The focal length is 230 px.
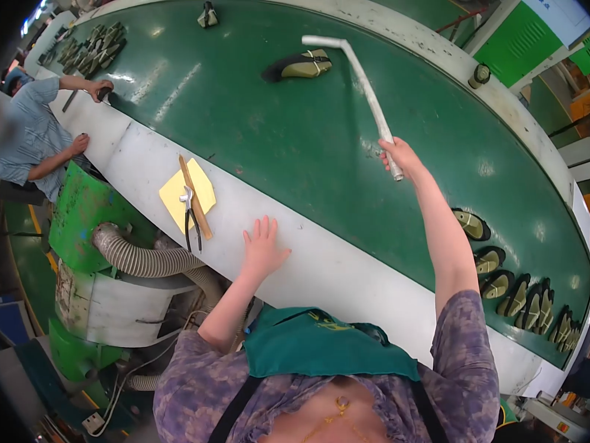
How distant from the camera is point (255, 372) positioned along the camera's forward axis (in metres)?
0.21

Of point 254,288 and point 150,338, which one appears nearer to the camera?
point 254,288

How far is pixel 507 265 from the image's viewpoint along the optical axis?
548 mm

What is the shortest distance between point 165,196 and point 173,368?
0.52 meters

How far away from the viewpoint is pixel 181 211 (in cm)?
58.4

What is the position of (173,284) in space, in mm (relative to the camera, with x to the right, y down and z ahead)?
(-602, 303, 976)

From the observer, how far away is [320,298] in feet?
1.88

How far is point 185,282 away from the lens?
3.447 feet

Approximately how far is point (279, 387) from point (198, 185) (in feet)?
1.81

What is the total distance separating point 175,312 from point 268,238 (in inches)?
40.58

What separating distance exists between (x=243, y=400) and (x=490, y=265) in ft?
2.40

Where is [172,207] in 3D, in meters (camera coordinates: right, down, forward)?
(-0.356, -0.041, 0.589)

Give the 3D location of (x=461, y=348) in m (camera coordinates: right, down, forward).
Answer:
(0.200, 0.156, 0.188)

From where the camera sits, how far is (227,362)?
231mm

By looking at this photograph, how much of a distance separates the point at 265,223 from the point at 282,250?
0.09 metres

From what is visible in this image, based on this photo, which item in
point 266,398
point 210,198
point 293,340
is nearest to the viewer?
point 266,398

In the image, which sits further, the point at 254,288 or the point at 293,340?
the point at 254,288

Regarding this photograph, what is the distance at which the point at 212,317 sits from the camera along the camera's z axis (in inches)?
15.93

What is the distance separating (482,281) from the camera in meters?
0.56

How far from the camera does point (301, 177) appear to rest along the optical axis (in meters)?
0.64

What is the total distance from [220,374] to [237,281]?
25.0 centimetres

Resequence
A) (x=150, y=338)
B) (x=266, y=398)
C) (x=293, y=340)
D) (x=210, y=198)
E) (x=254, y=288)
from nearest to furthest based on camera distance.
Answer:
(x=266, y=398), (x=293, y=340), (x=254, y=288), (x=210, y=198), (x=150, y=338)
